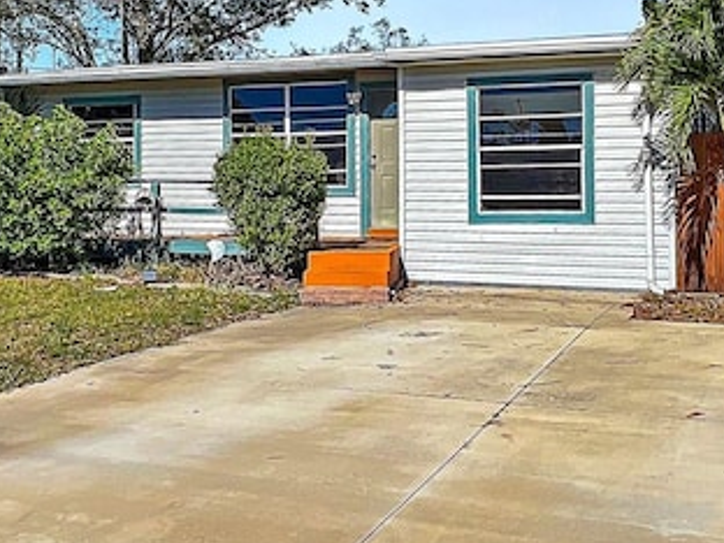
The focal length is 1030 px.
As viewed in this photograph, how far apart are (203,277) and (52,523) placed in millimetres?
7705

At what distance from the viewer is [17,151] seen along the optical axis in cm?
1139

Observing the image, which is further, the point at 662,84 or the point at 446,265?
the point at 446,265

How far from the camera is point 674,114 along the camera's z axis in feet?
32.2

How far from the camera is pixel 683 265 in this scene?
11284 mm

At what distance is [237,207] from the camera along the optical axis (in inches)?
456

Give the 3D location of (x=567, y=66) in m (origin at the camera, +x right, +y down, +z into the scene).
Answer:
(2.21, -2.24, 11.42)

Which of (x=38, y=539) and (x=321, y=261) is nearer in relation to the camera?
(x=38, y=539)

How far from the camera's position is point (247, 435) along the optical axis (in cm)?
541

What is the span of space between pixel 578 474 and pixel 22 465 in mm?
2540

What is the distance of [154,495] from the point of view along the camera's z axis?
440 centimetres

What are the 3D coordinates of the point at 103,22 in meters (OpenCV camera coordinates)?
(-5.83, -5.62, 22.50)

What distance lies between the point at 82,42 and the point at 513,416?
19368 mm

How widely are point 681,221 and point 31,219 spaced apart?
23.1ft

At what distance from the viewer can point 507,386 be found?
6636mm

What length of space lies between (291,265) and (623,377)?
531 cm

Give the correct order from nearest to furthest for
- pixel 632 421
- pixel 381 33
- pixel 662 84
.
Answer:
pixel 632 421, pixel 662 84, pixel 381 33

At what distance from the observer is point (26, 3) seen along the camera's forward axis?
2151 cm

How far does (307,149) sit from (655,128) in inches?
146

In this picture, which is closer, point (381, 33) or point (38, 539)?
point (38, 539)

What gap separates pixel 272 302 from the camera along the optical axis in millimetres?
10418

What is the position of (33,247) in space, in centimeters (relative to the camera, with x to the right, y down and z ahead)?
(-374, -27, 1146)

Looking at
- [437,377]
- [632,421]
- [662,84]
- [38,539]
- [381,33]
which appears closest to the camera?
[38,539]
